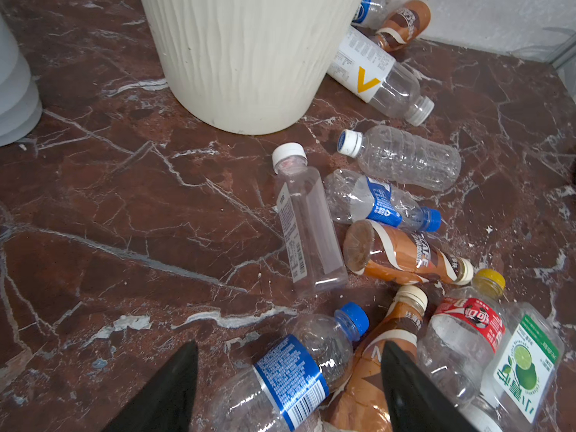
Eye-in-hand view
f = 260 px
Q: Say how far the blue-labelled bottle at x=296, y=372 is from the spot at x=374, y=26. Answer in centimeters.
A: 56.9
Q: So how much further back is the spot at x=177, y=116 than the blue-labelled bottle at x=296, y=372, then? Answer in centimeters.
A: 11.9
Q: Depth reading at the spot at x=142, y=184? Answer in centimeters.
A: 29.2
